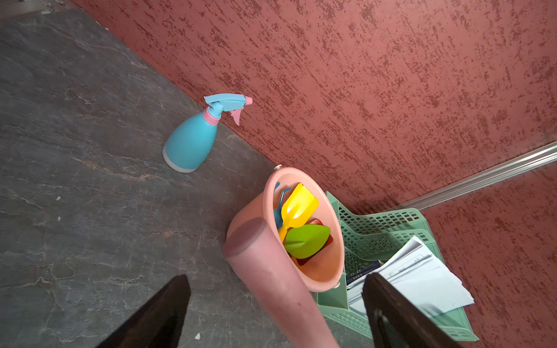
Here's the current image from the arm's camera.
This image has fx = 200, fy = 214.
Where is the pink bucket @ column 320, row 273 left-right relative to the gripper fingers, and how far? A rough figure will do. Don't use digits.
eight centimetres to the right
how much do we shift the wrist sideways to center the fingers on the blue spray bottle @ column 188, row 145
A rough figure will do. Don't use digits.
seventeen centimetres to the left
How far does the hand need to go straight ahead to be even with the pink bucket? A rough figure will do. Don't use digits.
nineteen centimetres
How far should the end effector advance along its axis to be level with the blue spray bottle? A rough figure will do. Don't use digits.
thirty centimetres
